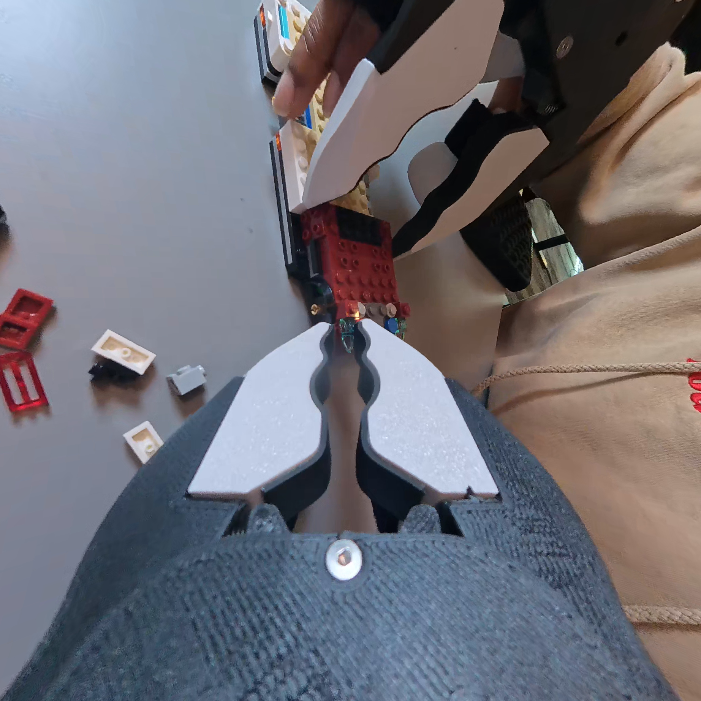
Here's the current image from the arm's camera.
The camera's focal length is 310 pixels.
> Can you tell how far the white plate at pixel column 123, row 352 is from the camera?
10.3 centimeters
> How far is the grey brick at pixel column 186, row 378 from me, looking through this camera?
11.2 centimeters
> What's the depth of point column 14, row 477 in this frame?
8.5 centimeters
